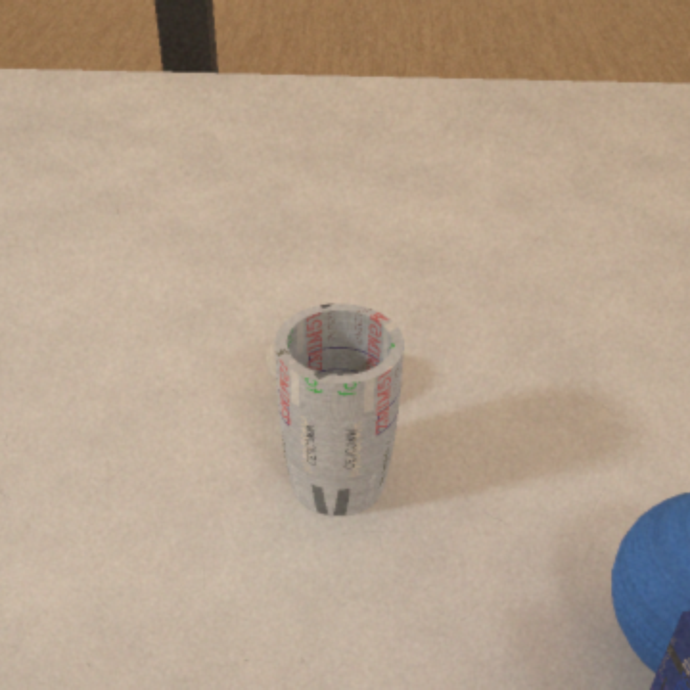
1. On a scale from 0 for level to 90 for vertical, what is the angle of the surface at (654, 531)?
50°
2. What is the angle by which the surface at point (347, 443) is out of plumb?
2°
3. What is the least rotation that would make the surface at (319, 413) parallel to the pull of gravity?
1°
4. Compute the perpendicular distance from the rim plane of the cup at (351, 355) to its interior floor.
7.0cm
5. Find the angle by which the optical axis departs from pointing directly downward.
52°
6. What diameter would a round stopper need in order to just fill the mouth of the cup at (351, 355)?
3.9cm
